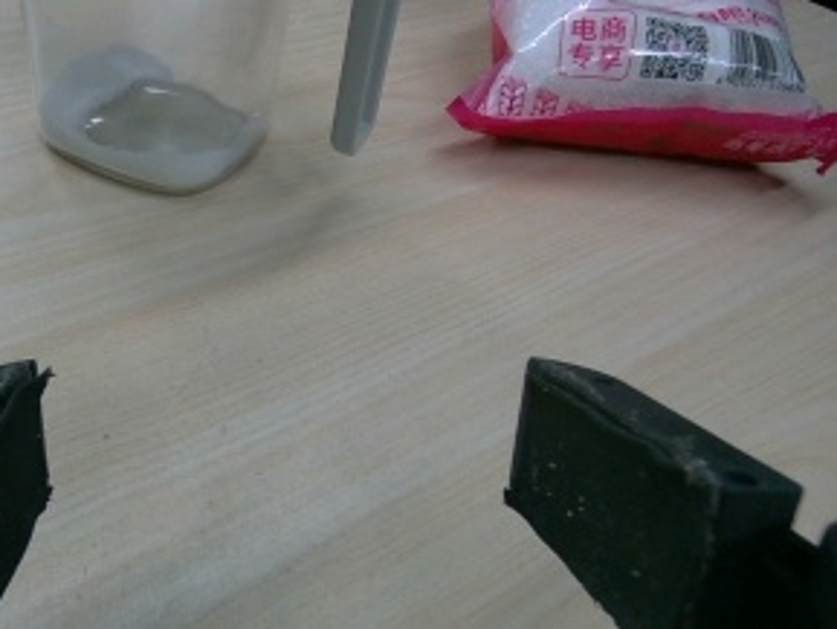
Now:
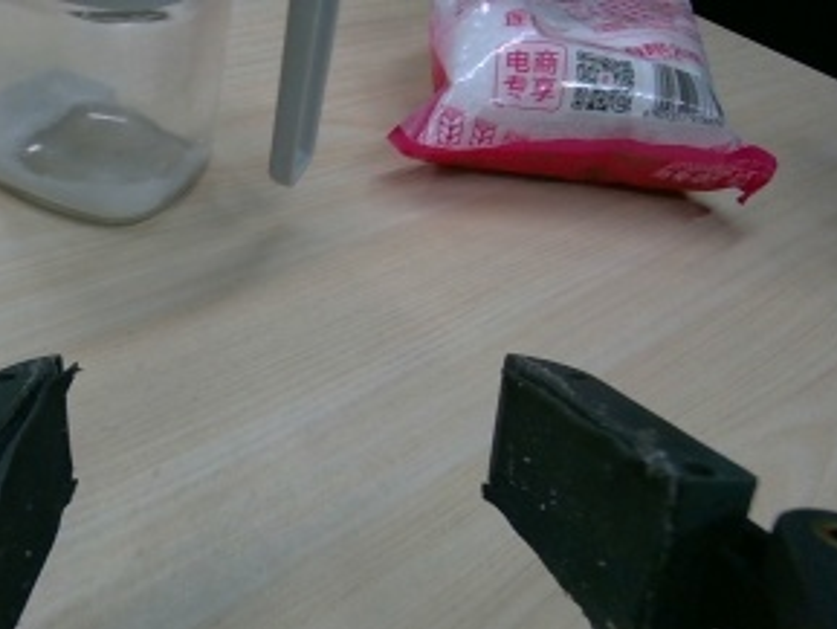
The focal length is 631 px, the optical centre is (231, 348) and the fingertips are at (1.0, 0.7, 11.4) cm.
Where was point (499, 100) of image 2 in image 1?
[563, 69]
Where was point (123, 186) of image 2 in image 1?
[183, 157]
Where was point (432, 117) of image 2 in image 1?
[493, 88]
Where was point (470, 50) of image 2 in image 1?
[533, 19]
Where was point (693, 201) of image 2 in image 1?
[767, 173]
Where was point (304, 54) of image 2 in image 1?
[371, 25]
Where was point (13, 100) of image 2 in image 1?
[77, 75]
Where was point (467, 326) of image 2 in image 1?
[529, 295]
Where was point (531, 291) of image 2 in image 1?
[595, 262]
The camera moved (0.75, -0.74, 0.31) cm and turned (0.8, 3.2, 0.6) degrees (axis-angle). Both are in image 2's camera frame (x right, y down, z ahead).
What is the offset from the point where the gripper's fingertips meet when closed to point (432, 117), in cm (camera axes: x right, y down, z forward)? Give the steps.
Match in image 1: (493, 88)
Lens distortion: small
Corrected for the turn = (493, 88) rotated by (-0.8, -3.2, -0.6) degrees = (449, 101)
Shift in x = 449 − 432 = 17 px
Pixels from centre = 449 − 231 = 218 px
Depth = (focal length × move right − pixels from centre × move ahead) / shift = (631 × 0.75 − 218 × 0.31) / 17 = (473.25 − 67.58) / 17 = 405.67 / 17 = 23.9 cm
Right of the camera = (x − centre x) × depth / focal length = (432 − 231) × 23.9 / 631 = 7.6 cm
Down from the camera = (y − centre y) × depth / focal length = (117 − 348) × 23.9 / 631 = -8.7 cm
From the fingertips = (right, down, depth) − fingertips = (7.6, -8.7, 23.9) − (1.0, 0.7, 11.4) = (6.6, -9.4, 12.5) cm
Between the fingers? no
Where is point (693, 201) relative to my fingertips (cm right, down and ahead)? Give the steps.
Match in image 1: (767, 173)
Lens distortion: small
Corrected for the turn = (767, 173) rotated by (-0.8, -3.2, -0.6) degrees = (706, 185)
Shift in y = 185 − 201 = -16 px
Pixels from centre = 185 − 348 = -163 px
Depth = (focal length × move down − pixels from centre × move ahead) / shift = (631 × (-0.74) − (-163) × 0.31) / (-16) = (-466.94 − (-50.53)) / (-16) = -416.41 / (-16) = 26.0 cm
Right of the camera ≈ 19.3 cm
Down from the camera ≈ -6.1 cm
From the fingertips = (right, down, depth) − fingertips = (19.3, -6.1, 26.0) − (1.0, 0.7, 11.4) = (18.3, -6.8, 14.6) cm
Between the fingers? no
